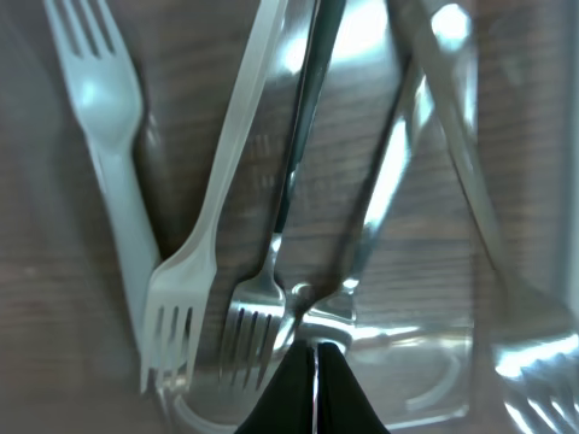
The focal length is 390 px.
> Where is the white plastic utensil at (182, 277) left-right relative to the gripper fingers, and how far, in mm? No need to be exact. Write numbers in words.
sixty millimetres left
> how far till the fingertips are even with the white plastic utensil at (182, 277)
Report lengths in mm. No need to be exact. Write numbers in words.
seventy-eight millimetres
